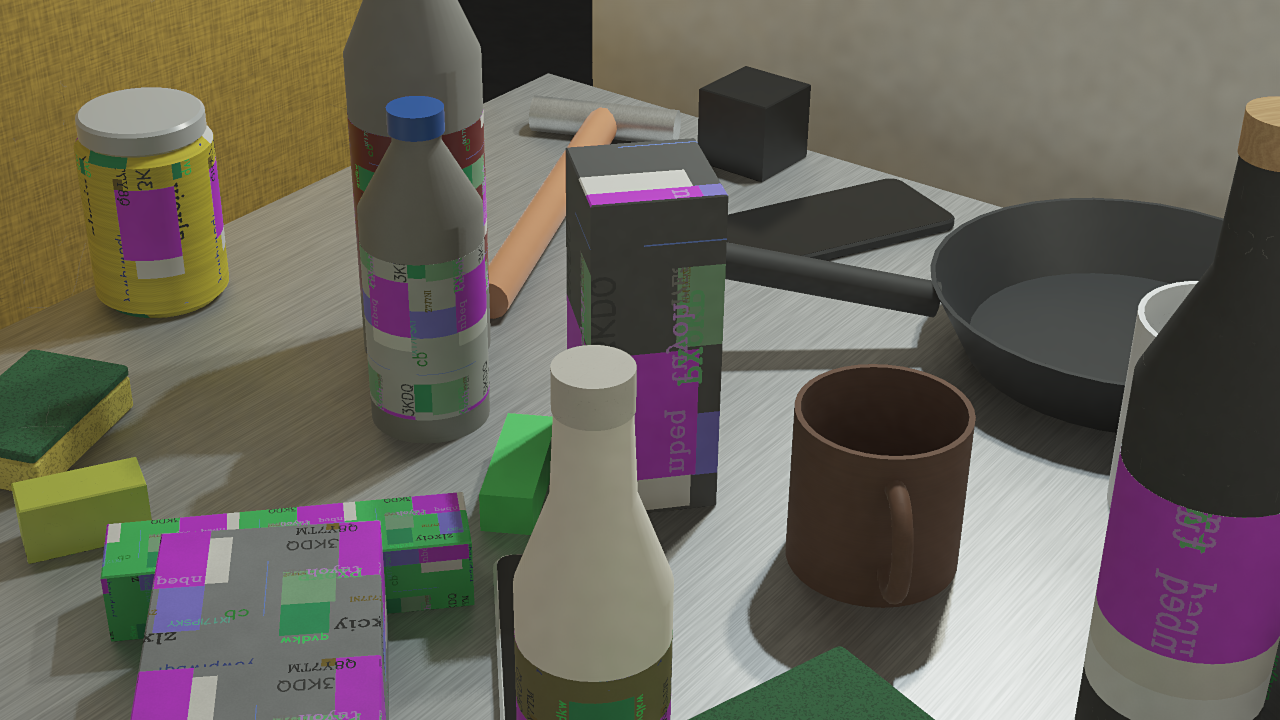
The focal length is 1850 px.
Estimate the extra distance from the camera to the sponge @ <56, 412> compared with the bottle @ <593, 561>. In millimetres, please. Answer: 334 mm
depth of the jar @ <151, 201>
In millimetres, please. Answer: 1095 mm
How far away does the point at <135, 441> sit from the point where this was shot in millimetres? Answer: 1020 mm
